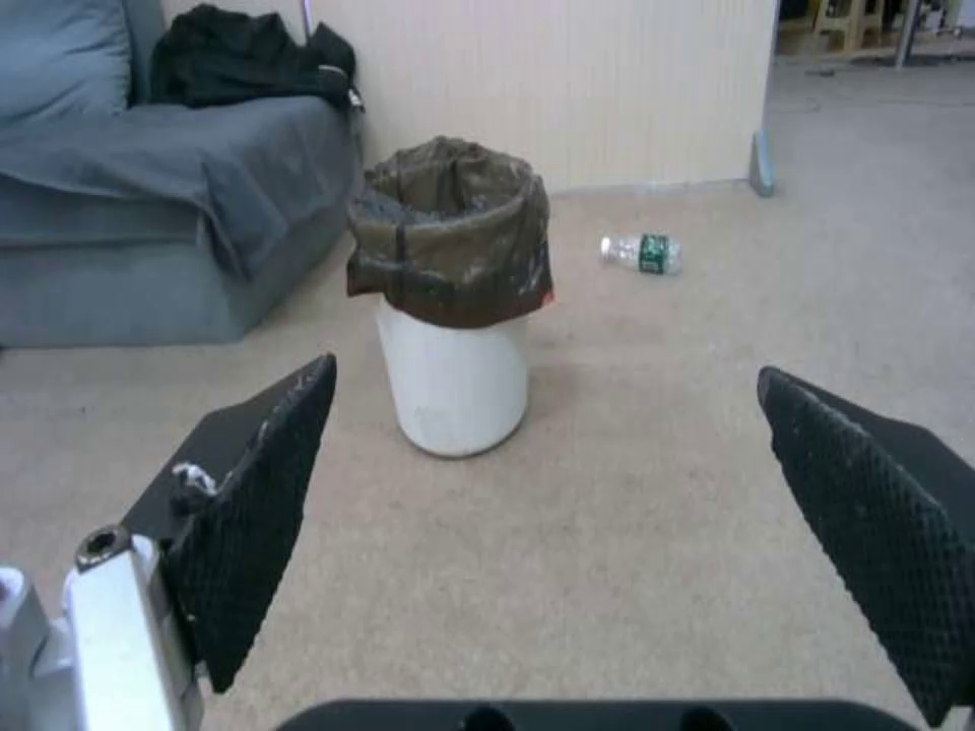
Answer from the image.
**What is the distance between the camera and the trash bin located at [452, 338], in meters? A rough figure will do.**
about 0.60 m

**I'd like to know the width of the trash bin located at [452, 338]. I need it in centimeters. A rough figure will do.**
about 21 cm

